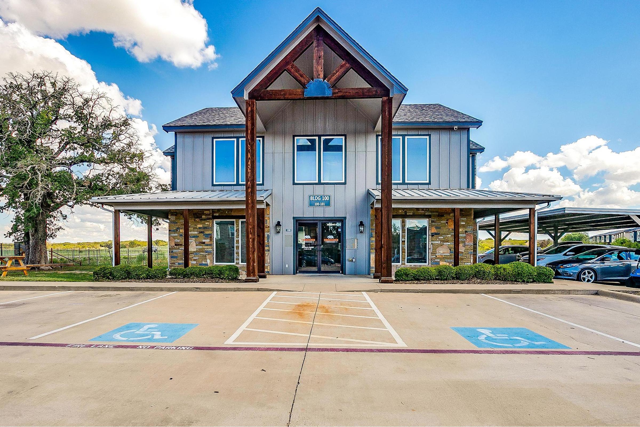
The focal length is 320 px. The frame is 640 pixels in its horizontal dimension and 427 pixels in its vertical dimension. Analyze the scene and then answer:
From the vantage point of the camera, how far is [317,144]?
13.8 metres

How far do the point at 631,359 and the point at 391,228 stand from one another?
689 centimetres

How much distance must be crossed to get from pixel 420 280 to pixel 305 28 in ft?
30.6

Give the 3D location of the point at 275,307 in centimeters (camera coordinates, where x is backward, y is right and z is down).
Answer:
(-798, -111, 232)

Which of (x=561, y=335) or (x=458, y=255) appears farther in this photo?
(x=458, y=255)

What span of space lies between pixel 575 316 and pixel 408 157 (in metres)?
8.56

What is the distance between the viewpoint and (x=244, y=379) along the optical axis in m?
4.01

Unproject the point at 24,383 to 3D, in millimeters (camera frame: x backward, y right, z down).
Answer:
(-3902, -3575, 2053)

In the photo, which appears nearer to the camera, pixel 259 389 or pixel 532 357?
pixel 259 389

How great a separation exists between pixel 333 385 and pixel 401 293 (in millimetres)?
6375

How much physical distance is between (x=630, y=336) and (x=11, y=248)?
29.5 m

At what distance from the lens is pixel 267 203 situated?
43.5ft

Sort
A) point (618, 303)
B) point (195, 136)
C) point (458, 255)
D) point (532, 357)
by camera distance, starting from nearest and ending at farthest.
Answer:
point (532, 357), point (618, 303), point (458, 255), point (195, 136)

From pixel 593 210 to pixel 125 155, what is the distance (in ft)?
71.6

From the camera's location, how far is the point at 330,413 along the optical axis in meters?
3.25

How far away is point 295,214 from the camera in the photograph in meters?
13.6

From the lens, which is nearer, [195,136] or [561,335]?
[561,335]

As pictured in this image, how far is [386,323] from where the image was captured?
21.6ft

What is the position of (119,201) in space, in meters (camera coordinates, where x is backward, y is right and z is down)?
(-12.36, -7.70, -0.45)

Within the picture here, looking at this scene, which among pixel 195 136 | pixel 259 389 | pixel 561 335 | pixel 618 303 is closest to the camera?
pixel 259 389

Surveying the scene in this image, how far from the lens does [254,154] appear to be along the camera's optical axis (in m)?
11.2

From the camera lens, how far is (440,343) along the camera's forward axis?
17.6 ft

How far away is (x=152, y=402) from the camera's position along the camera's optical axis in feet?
11.3
